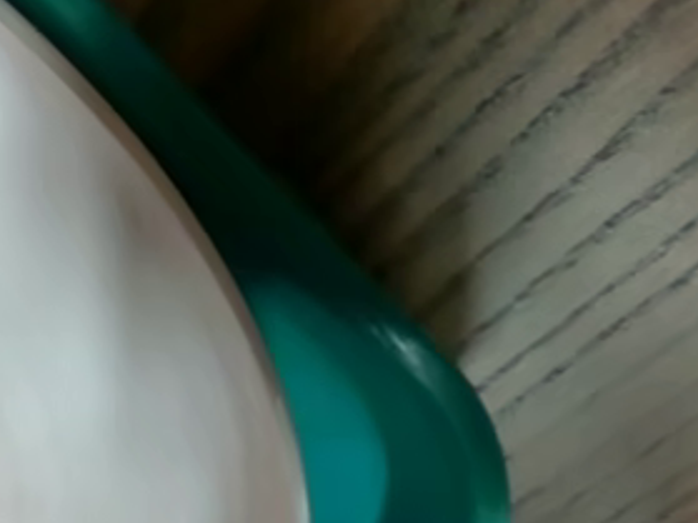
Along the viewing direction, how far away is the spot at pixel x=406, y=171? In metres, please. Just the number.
0.107

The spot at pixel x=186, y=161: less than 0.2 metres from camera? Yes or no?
Yes.

